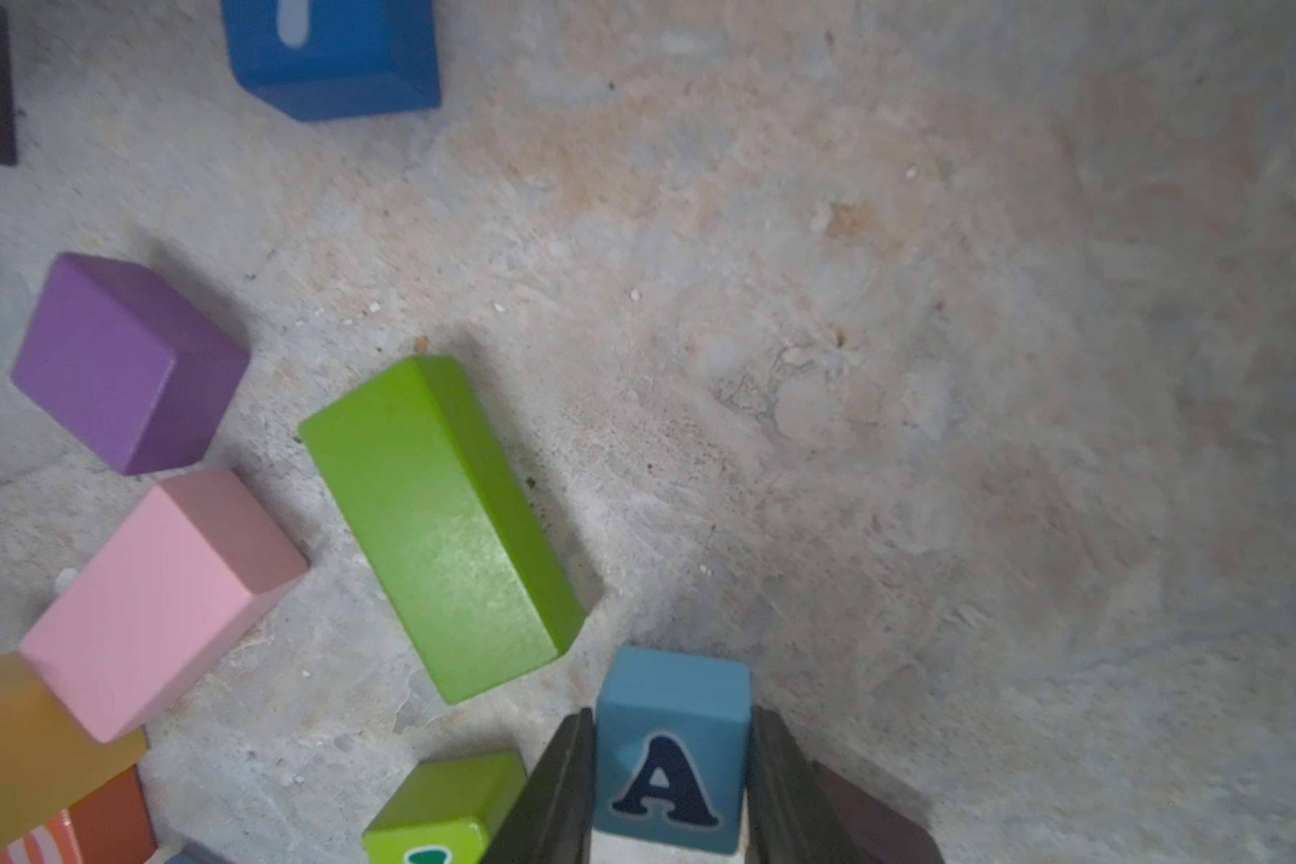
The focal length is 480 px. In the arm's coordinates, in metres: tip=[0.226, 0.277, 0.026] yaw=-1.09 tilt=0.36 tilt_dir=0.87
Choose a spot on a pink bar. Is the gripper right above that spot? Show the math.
Pink bar: pixel (156, 598)
Spot straight below the gripper: (675, 730)
Error right in the picture ~ -0.117 m
Error up in the picture ~ 0.018 m
Picture right, in the arm's axes = (cos(yaw), sin(yaw)) = (cos(-1.09), sin(-1.09)) = (0.462, -0.887)
Picture up, in the arm's axes = (-sin(yaw), cos(yaw)) = (0.887, 0.462)
Move = error right * picture right + error up * picture up = -0.117 * (0.462, -0.887) + 0.018 * (0.887, 0.462) = (-0.038, 0.112) m
Target = tip + move = (0.226, 0.277) + (-0.038, 0.112) = (0.188, 0.389) m
Length of the move = sqrt((-0.038)**2 + 0.112**2) = 0.118 m
Lined up (within 0.02 m)? 0.118 >= 0.02, so no
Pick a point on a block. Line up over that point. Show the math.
Block: pixel (675, 685)
Spot straight below the gripper: (675, 730)
Error right in the picture ~ 0.001 m
Error up in the picture ~ 0.011 m
Picture right, in the arm's axes = (cos(yaw), sin(yaw)) = (cos(-1.09), sin(-1.09)) = (0.462, -0.887)
Picture up, in the arm's axes = (-sin(yaw), cos(yaw)) = (0.887, 0.462)
Move = error right * picture right + error up * picture up = 0.001 * (0.462, -0.887) + 0.011 * (0.887, 0.462) = (0.010, 0.004) m
Target = tip + move = (0.226, 0.277) + (0.010, 0.004) = (0.236, 0.281) m
Length of the move = sqrt(0.010**2 + 0.004**2) = 0.011 m
Lined up before the move (within 0.02 m)? 0.011 < 0.02, so yes
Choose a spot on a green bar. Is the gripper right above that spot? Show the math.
Green bar: pixel (441, 524)
Spot straight below the gripper: (675, 730)
Error right in the picture ~ -0.046 m
Error up in the picture ~ 0.037 m
Picture right, in the arm's axes = (cos(yaw), sin(yaw)) = (cos(-1.09), sin(-1.09)) = (0.462, -0.887)
Picture up, in the arm's axes = (-sin(yaw), cos(yaw)) = (0.887, 0.462)
Move = error right * picture right + error up * picture up = -0.046 * (0.462, -0.887) + 0.037 * (0.887, 0.462) = (0.012, 0.058) m
Target = tip + move = (0.226, 0.277) + (0.012, 0.058) = (0.238, 0.335) m
Length of the move = sqrt(0.012**2 + 0.058**2) = 0.059 m
Lined up (within 0.02 m)? 0.059 >= 0.02, so no
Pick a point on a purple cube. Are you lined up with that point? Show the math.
Purple cube: pixel (128, 359)
Spot straight below the gripper: (675, 730)
Error right in the picture ~ -0.112 m
Error up in the picture ~ 0.067 m
Picture right, in the arm's axes = (cos(yaw), sin(yaw)) = (cos(-1.09), sin(-1.09)) = (0.462, -0.887)
Picture up, in the arm's axes = (-sin(yaw), cos(yaw)) = (0.887, 0.462)
Move = error right * picture right + error up * picture up = -0.112 * (0.462, -0.887) + 0.067 * (0.887, 0.462) = (0.008, 0.130) m
Target = tip + move = (0.226, 0.277) + (0.008, 0.130) = (0.234, 0.407) m
Length of the move = sqrt(0.008**2 + 0.130**2) = 0.130 m
Lined up (within 0.02 m)? 0.130 >= 0.02, so no
